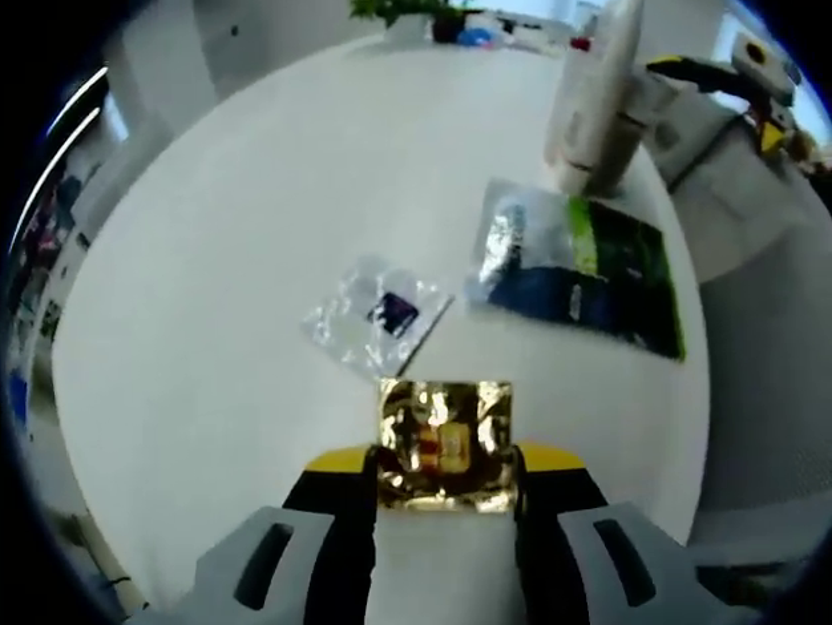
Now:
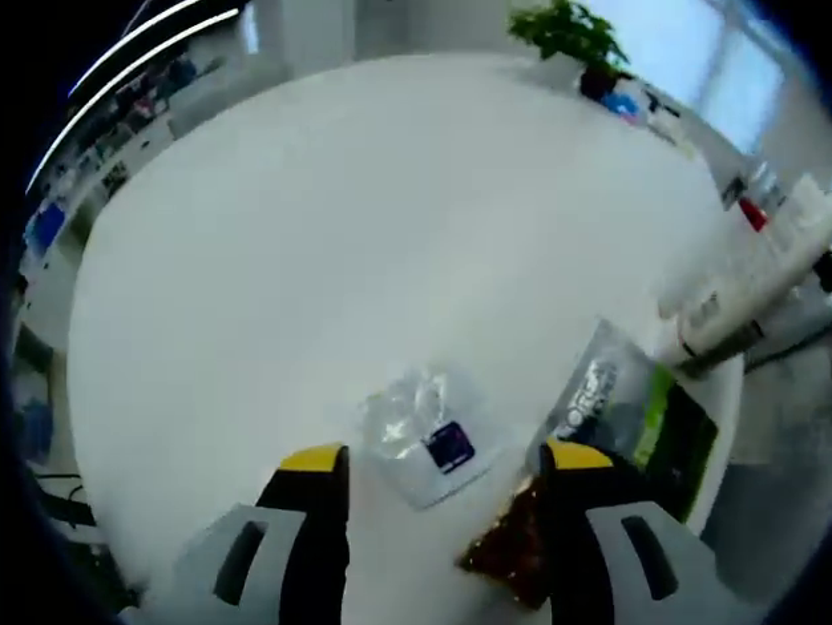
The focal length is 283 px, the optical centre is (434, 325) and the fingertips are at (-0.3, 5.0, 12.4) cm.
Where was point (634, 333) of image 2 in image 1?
[530, 181]
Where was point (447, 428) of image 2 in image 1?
[384, 300]
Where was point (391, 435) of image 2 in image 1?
[339, 323]
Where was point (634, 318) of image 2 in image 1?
[527, 173]
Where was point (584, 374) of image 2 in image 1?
[492, 219]
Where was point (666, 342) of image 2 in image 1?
[562, 176]
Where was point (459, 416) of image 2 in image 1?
[392, 288]
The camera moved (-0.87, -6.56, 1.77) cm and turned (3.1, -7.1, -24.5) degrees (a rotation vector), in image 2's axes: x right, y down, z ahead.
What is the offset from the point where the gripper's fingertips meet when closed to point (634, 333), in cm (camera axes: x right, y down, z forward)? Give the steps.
Match in image 1: (530, 181)
Lens distortion: too large to triangulate
Estimated depth ≈ 17.3 cm
Right of the camera ≈ 14.9 cm
Down from the camera ≈ 0.5 cm
From the fingertips = (right, down, depth) - fingertips = (14.9, 0.5, 17.3) - (-0.3, 5.0, 12.4) = (15.2, -4.5, 4.9) cm
Between the fingers? no
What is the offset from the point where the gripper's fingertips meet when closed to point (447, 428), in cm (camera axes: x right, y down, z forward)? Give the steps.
Match in image 1: (384, 300)
Lens distortion: small
With the camera's turn undone = (384, 300) rotated by (-3.1, 7.1, 24.5) degrees = (430, 304)
Shift in y = 304 - 428 = -124 px
Pixels from centre = 304 - 325 = -21 px
Depth = (focal length * move down - pixels from centre * move ahead) / shift = (283 * (-6.56) - (-21) * 1.77) / (-124) = (-1856.48 - (-37.17)) / (-124) = -1819.31 / (-124) = 14.7 cm
Right of the camera ≈ 0.7 cm
Down from the camera ≈ 5.6 cm
From the fingertips = (right, down, depth) - fingertips = (0.7, 5.6, 14.7) - (-0.3, 5.0, 12.4) = (1.0, 0.6, 2.3) cm
Between the fingers? no
